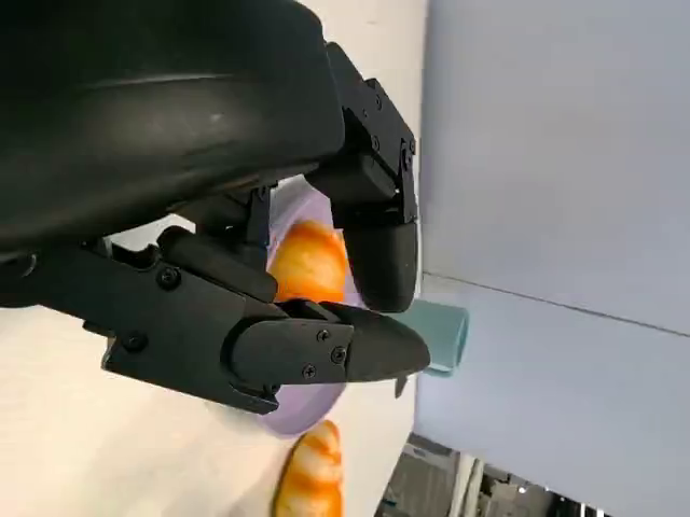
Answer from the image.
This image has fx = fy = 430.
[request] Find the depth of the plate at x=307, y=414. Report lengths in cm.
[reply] 35.8
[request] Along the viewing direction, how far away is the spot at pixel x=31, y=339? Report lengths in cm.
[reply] 15.9
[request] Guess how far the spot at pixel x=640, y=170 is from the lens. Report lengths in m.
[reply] 0.464
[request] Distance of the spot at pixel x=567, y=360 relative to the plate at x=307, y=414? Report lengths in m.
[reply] 0.435
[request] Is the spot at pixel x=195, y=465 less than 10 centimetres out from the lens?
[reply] no
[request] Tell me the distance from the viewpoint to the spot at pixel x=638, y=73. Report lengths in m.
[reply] 0.428
